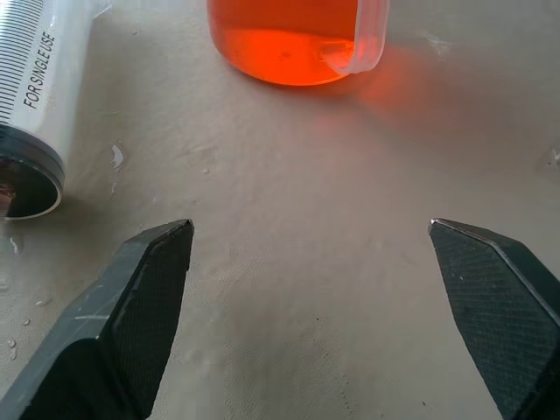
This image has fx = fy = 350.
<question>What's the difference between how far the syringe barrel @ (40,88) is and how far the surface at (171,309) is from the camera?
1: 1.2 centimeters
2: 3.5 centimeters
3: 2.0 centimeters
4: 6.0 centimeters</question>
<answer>2</answer>
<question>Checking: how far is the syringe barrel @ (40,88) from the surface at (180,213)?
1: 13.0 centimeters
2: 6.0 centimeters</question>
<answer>2</answer>
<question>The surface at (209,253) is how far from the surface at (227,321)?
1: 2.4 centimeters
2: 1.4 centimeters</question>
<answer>1</answer>
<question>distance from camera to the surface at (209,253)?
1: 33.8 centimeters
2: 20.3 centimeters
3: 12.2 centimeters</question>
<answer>3</answer>
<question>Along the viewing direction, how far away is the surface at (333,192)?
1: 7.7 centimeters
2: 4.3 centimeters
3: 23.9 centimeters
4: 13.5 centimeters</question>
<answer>4</answer>
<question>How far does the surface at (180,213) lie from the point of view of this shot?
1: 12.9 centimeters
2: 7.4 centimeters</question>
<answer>1</answer>
